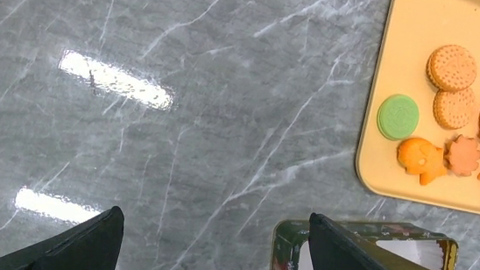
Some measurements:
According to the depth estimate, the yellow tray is 13.8 inches from the camera.
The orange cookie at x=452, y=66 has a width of 1.9 inches.
